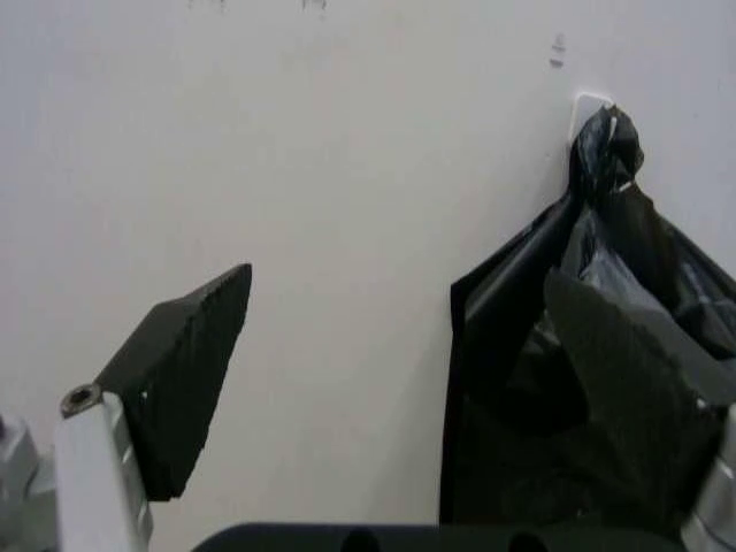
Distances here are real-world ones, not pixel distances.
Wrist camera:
The distance of the point at column 353, row 271 from the point at column 332, row 392 is about 4.4 inches.
The distance of the point at column 462, row 69 from the point at column 454, row 108 is about 1.3 inches.
The distance of the point at column 574, row 145 from the point at column 560, row 437 is about 10.2 inches.
From the lens, the point at column 332, row 392 is about 17.4 inches away.
In camera coordinates, the point at column 560, row 437 has a depth of 17.5 inches.
Relative to the camera, the point at column 574, row 145 sits at a depth of 17.2 inches.
The depth of the point at column 454, row 108 is 16.9 inches.
The point at column 462, row 69 sits 16.7 inches from the camera.
